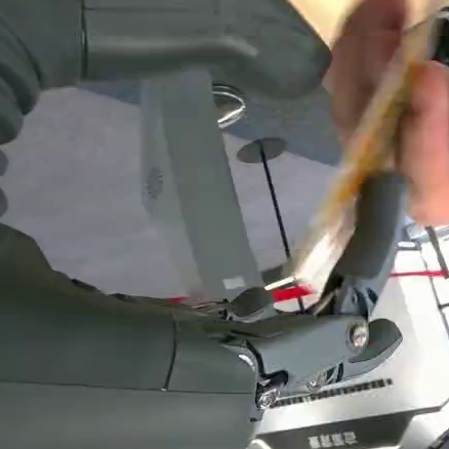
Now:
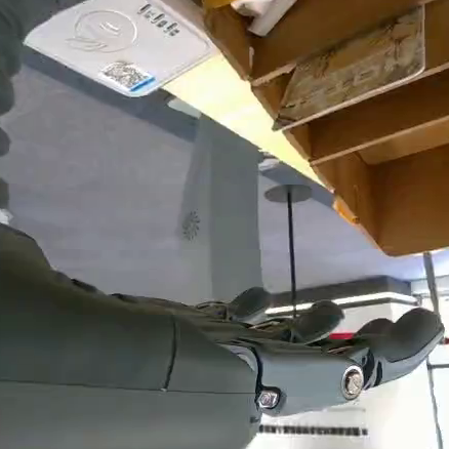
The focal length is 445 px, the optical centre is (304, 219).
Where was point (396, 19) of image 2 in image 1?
out of view
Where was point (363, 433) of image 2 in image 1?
[388, 383]
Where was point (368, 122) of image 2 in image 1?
out of view
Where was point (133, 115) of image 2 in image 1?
[74, 88]
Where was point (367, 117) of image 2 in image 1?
out of view
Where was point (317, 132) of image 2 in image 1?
out of view
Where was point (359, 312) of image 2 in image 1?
hidden
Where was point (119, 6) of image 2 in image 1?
out of view
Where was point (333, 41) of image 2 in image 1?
out of view
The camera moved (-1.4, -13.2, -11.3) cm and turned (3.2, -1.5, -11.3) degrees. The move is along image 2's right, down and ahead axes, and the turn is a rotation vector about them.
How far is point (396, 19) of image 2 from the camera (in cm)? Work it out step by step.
Match in image 1: out of view, so can't triangulate
Depth ≈ 15.9 cm
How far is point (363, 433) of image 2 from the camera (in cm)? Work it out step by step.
Match in image 1: (388, 383)
Lens distortion: small
With the camera's turn undone = (388, 383) rotated by (-3.2, 1.5, 11.3) degrees = (365, 427)
Disparity in y = 427 − 433 = -6 px, too small to triangulate
Depth ≈ 514.5 cm
